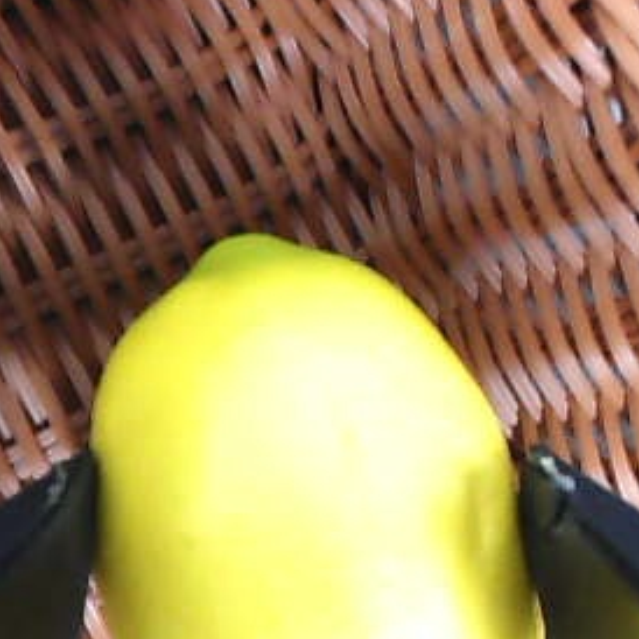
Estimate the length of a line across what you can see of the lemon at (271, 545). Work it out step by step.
True span ≈ 4.8 cm
Edge pixels: (102, 578), (514, 500)
Span in pixels = √((514 - 102)² + (578 - 500)²) = 419 px
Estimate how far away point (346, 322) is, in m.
0.12
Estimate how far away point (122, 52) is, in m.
0.17
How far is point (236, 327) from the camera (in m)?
0.12
